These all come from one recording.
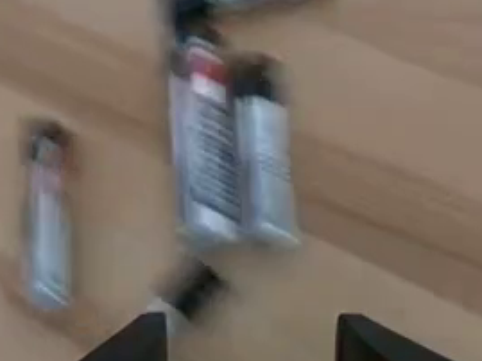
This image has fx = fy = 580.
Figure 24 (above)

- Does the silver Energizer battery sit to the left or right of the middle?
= left
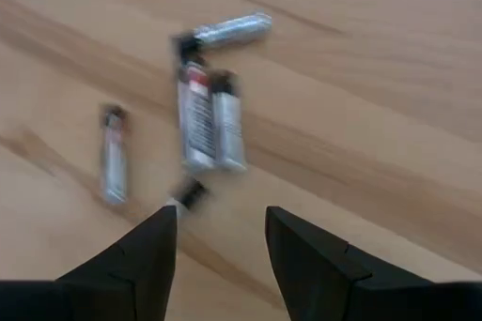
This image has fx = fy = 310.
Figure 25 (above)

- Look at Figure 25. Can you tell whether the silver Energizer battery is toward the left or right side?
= left
